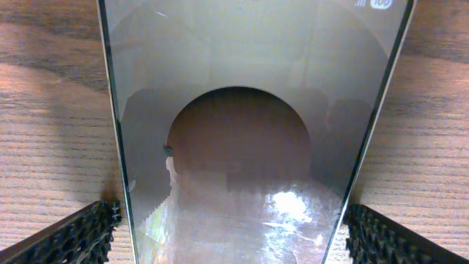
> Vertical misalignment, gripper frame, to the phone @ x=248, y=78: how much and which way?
Up by 2.2 inches
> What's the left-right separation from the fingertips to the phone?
Right by 0.2 inches
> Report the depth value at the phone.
Approximately 2.8 inches
